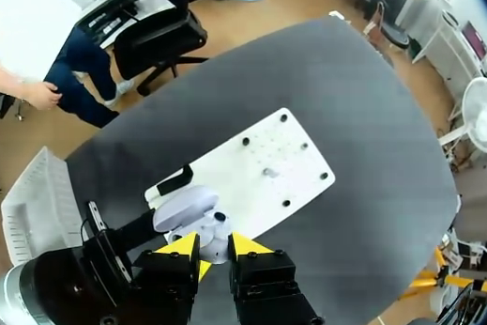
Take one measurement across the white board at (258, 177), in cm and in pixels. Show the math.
Actual size ≈ 16.0 cm
Opposite edges: (233, 137), (284, 219)
Size in the image = √((284 − 233)² + (219 − 137)²) = 97 px
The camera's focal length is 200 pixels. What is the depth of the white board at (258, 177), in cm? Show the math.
Depth = focal length × actual size ÷ size in the image = 200 × 16.0 ÷ 97 = 33.0 cm
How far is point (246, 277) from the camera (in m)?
0.075
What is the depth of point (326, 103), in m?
0.336
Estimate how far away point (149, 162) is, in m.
0.354
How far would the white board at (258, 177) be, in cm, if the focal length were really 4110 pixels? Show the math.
Depth = focal length × actual size ÷ size in the image = 4110 × 16.0 ÷ 97 = 677.9 cm
